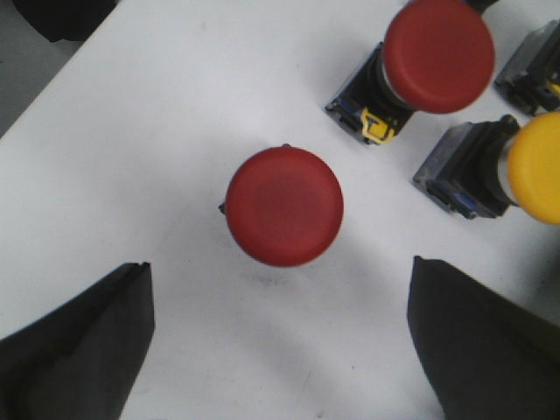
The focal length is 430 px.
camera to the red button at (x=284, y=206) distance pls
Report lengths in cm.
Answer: approx. 13.5 centimeters
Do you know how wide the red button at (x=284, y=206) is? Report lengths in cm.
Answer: approx. 3.8 centimeters
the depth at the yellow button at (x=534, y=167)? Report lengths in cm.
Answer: approx. 14.4 centimeters
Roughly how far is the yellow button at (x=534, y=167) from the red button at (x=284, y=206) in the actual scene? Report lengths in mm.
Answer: approx. 85 millimeters
